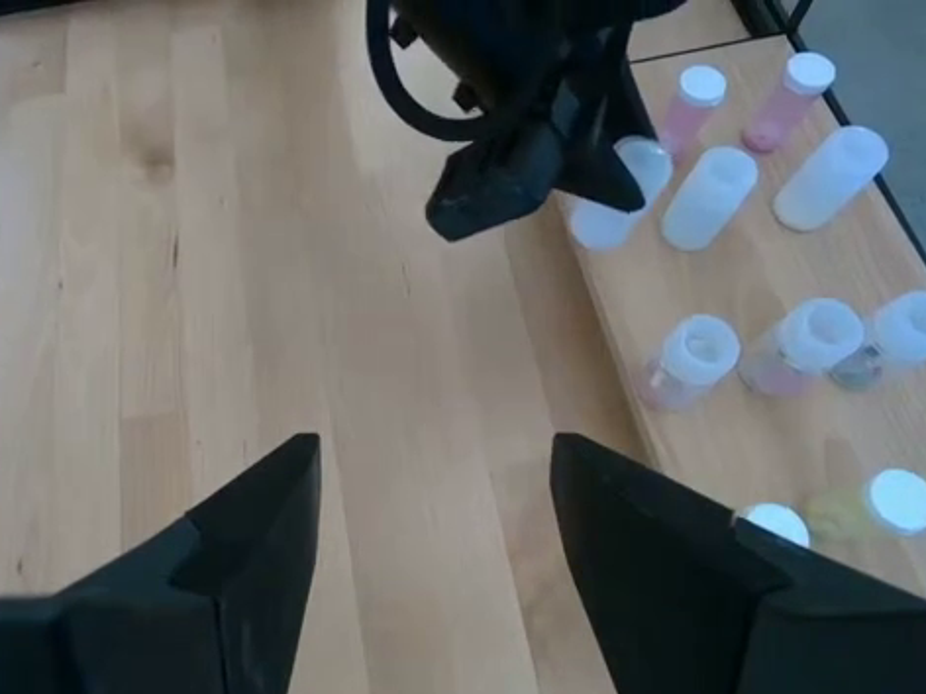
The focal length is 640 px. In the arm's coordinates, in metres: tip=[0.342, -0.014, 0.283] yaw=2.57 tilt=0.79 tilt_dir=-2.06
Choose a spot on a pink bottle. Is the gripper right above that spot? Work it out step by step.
Pink bottle: pixel (807, 71)
Where the gripper would land: (434, 582)
Gap right in the image ≈ 0.229 m
Gap up in the image ≈ 0.271 m
Image right, in the arm's axes = (cos(yaw), sin(yaw)) = (cos(2.57), sin(2.57)) = (-0.841, 0.541)
Image up, in the arm's axes = (-sin(yaw), cos(yaw)) = (-0.541, -0.841)
Move = gap right * image right + gap up * image up = 0.229 * (-0.841, 0.541) + 0.271 * (-0.541, -0.841) = (-0.339, -0.104) m
Goal = tip + move = (0.342, -0.014) + (-0.339, -0.104) = (0.003, -0.118) m
Distance to move = sqrt((-0.339)^2 + (-0.104)^2) = 0.355 m
Lined up (within 0.02 m)? 0.355 >= 0.02, so no
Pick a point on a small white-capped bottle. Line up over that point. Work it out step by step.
Small white-capped bottle: pixel (689, 363)
Where the gripper would land: (434, 582)
Gap right in the image ≈ 0.127 m
Gap up in the image ≈ 0.093 m
Image right, in the arm's axes = (cos(yaw), sin(yaw)) = (cos(2.57), sin(2.57)) = (-0.841, 0.541)
Image up, in the arm's axes = (-sin(yaw), cos(yaw)) = (-0.541, -0.841)
Move = gap right * image right + gap up * image up = 0.127 * (-0.841, 0.541) + 0.093 * (-0.541, -0.841) = (-0.157, -0.010) m
Goal = tip + move = (0.342, -0.014) + (-0.157, -0.010) = (0.185, -0.024) m
Distance to move = sqrt((-0.157)^2 + (-0.010)^2) = 0.157 m
Lined up before the move (within 0.02 m)? 0.157 >= 0.02, so no
